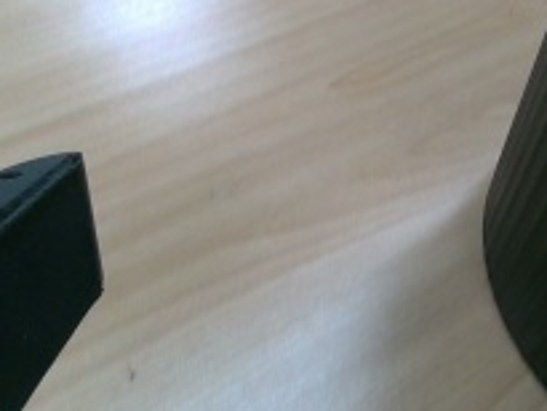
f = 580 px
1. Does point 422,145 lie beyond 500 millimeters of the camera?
No
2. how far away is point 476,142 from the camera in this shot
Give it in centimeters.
26.8
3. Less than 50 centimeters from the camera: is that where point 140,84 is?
Yes
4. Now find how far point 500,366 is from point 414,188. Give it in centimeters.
8.5
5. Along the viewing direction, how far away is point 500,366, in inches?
8.1
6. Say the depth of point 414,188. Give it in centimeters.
25.3
